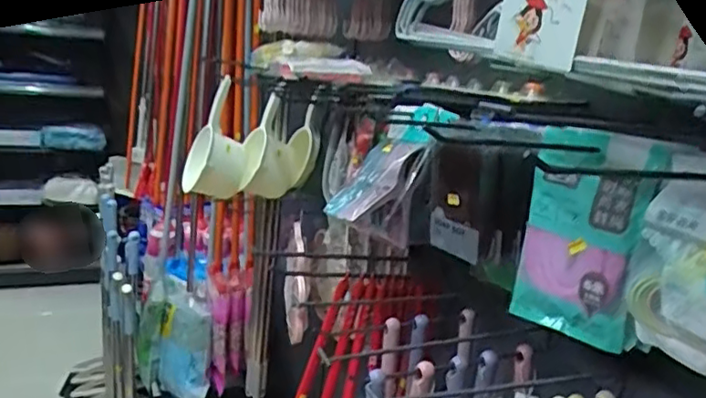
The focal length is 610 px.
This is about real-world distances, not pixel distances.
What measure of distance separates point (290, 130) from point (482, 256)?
0.883m

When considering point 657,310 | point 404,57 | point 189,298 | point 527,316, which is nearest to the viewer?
point 657,310

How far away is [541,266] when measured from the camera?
68.8 cm

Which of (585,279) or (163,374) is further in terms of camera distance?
(163,374)

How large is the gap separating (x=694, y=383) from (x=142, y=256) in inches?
80.02

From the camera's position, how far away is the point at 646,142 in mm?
608

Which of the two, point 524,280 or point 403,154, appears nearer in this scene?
point 524,280

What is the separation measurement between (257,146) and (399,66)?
43.1 cm

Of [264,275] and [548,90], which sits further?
[264,275]

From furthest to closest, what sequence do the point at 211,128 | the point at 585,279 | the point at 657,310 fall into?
the point at 211,128 > the point at 585,279 > the point at 657,310

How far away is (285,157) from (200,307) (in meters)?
0.642

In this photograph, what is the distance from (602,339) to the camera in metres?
0.661

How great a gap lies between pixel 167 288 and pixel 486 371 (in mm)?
1387

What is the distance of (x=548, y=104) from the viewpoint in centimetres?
81.2

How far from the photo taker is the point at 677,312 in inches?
21.45

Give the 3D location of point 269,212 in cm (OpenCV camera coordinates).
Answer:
(-21.2, 3.4, 156.1)

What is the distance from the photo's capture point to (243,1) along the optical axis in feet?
5.149

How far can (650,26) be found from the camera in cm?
47.0

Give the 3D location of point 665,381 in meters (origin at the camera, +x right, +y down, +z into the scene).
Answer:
(0.362, 0.211, 0.712)

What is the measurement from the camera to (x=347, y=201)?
2.860 ft

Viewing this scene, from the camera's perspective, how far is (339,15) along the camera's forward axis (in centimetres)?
119.0

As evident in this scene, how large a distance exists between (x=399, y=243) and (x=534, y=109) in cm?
25.2

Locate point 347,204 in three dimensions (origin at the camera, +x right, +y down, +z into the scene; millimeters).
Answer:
(-8, 8, 867)
